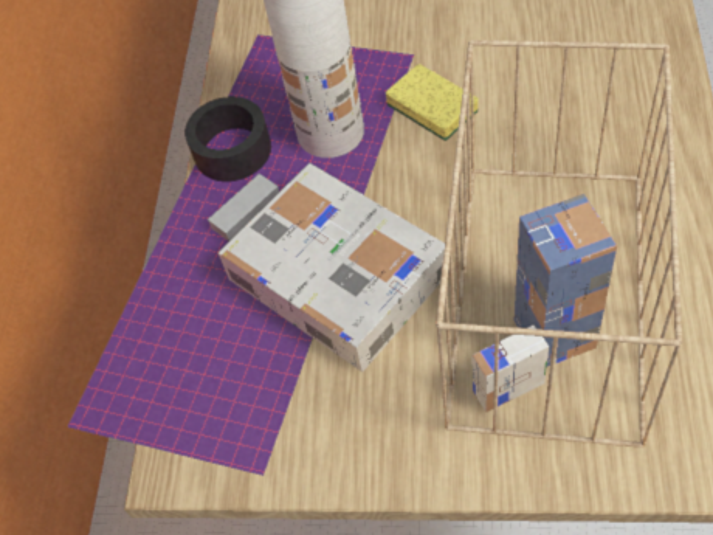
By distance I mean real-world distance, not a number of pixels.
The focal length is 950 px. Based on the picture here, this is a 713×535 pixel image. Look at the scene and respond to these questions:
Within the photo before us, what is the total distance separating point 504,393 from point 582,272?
17.2 centimetres

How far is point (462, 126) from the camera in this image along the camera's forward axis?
3.058 ft

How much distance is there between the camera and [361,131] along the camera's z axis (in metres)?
1.224

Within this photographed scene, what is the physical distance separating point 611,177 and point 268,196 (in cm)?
41.9

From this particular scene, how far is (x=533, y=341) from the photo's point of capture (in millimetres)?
947

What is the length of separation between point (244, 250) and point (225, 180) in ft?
0.545

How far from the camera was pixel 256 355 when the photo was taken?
107.1 centimetres

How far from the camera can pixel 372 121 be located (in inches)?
48.96

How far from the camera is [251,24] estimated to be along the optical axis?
1.374 metres

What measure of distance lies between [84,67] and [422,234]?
39.59 inches

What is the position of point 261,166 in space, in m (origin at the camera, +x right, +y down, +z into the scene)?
(-0.123, -0.130, 1.219)

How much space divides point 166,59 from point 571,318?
1.604 metres

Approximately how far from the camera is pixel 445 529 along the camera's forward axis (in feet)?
5.605

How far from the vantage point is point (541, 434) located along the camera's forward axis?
97.4 cm

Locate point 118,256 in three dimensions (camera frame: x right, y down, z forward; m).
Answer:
(-0.491, -0.022, 1.955)

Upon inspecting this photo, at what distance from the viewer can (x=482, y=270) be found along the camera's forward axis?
1099mm

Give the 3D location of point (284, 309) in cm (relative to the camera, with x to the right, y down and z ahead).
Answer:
(-8.1, 4.7, 106.9)
